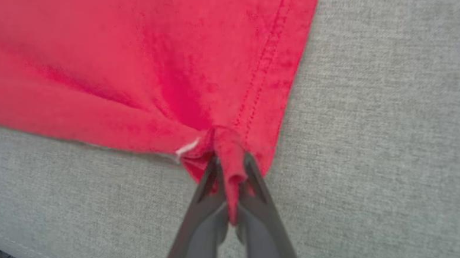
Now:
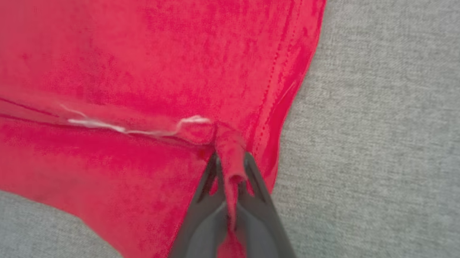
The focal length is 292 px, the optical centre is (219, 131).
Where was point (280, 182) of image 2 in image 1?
[318, 1]
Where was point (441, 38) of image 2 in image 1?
out of view
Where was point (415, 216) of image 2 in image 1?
[442, 7]
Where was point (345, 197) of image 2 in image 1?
[377, 2]
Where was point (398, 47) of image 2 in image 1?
out of view
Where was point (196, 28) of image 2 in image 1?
out of view
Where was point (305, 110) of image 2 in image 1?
out of view
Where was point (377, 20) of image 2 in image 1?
out of view
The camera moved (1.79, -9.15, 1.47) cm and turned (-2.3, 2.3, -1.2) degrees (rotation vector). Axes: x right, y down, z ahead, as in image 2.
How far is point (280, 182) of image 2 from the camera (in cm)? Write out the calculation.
In image 1: (318, 1)
Lens distortion: small
Without the rotation = (318, 1) rotated by (2.3, -2.3, 1.2) degrees = (310, -9)
Shift in y = -9 - 182 = -191 px
Pixels from centre = -9 - 131 = -140 px
Depth = (focal length × move down - pixels from centre × move ahead) / shift = (292 × (-9.15) - (-140) × 1.47) / (-191) = (-2671.8 - (-205.8)) / (-191) = -2466 / (-191) = 12.9 cm
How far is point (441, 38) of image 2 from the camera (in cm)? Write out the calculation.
In image 1: out of view, so can't triangulate
Depth ≈ 12.4 cm
